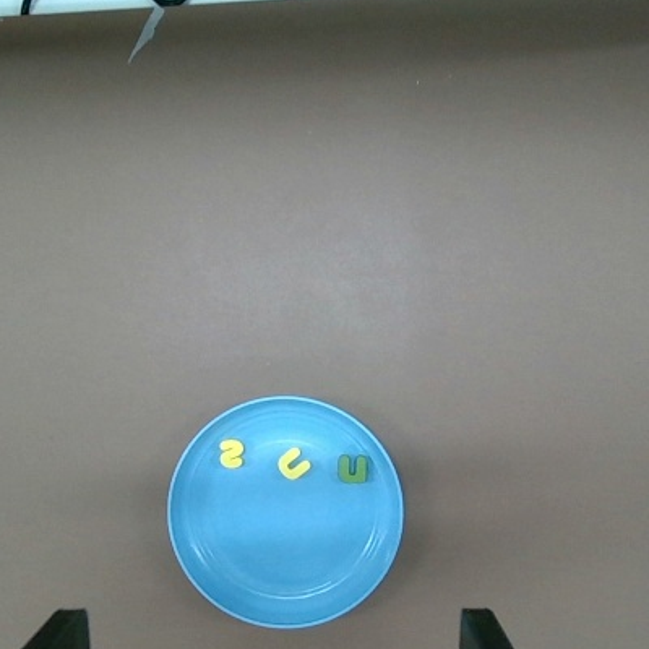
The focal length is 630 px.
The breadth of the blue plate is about 8 in.
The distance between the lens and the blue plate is 22 in.
